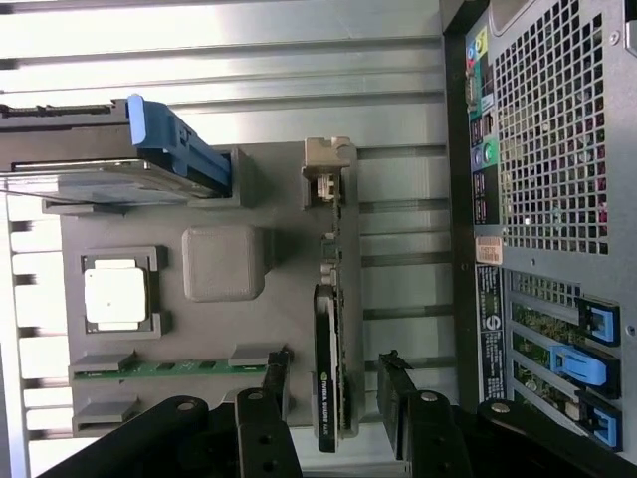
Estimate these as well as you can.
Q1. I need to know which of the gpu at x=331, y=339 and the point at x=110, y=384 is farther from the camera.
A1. point at x=110, y=384

